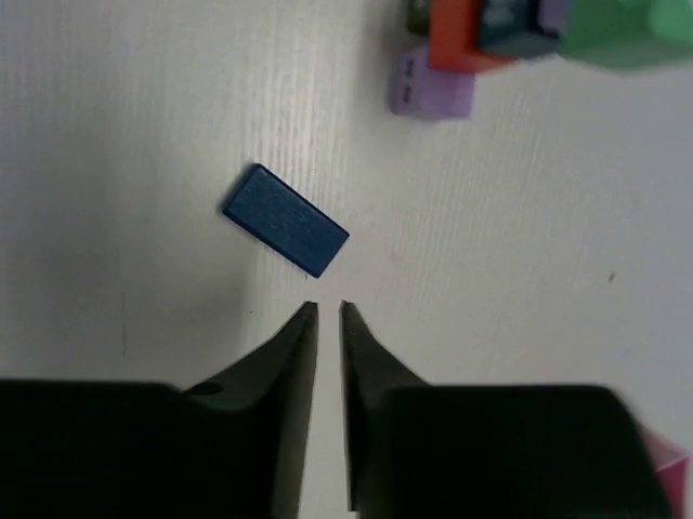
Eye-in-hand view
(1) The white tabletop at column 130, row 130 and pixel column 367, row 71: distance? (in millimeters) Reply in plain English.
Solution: Measured point to point, the white tabletop at column 130, row 130 and pixel column 367, row 71 are 119 millimeters apart.
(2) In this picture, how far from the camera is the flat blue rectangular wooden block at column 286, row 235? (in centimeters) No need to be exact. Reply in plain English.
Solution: The flat blue rectangular wooden block at column 286, row 235 lies at roughly 21 centimeters from the camera.
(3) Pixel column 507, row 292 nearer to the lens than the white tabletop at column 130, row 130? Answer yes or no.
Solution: No.
